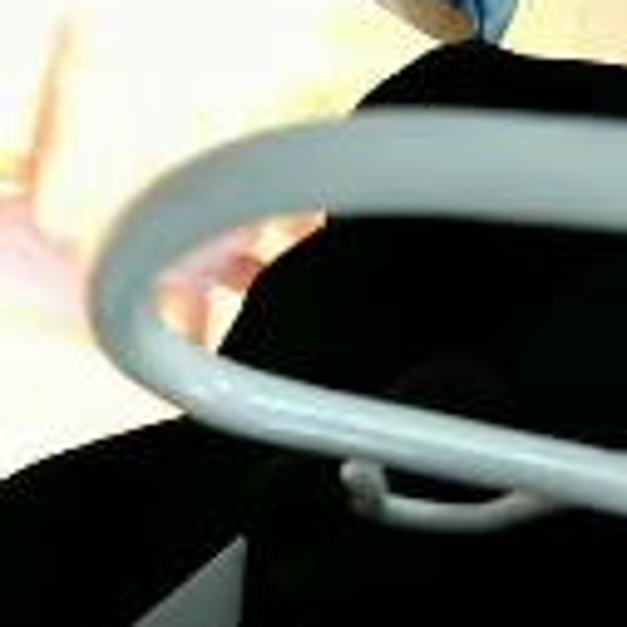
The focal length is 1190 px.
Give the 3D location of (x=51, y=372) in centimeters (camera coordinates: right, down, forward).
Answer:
(-7.0, 1.6, 31.5)

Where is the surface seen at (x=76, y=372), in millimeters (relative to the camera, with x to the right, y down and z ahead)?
(-64, 16, 319)

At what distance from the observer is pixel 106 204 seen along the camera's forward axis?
12.71 inches

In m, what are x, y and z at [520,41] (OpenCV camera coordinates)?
(0.068, -0.089, 0.404)

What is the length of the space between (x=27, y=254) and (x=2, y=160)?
2.5 centimetres

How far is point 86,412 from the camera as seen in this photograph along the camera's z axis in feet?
1.053

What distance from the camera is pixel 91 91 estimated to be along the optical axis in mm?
319

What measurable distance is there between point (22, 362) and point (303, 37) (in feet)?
0.418

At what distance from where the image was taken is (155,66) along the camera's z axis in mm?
329

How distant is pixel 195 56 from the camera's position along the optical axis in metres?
0.336

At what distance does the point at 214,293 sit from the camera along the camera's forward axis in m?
0.345

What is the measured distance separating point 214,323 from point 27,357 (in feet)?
0.193

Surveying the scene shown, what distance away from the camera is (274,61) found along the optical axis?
1.147ft

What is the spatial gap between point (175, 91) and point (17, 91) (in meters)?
0.046

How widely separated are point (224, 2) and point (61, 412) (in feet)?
0.407

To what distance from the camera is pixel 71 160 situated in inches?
12.47

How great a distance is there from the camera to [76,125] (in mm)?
317

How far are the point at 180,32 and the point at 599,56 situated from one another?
6.40 inches
